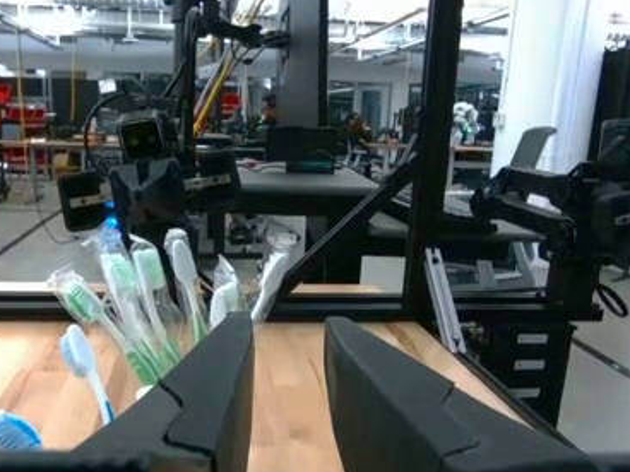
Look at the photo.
Is the surface at <413, 59> at less than 7.3 m from the camera?
Answer:
yes
In this picture, how far from the camera is the surface at <156, 177>? Round it.
Answer:
approx. 0.5 m
depth from camera for the surface at <570, 5>
Round it.
Answer:
approx. 3.0 m
I'd like the distance from the camera to the surface at <28, 0>. Round it.
Answer:
approx. 4.2 m
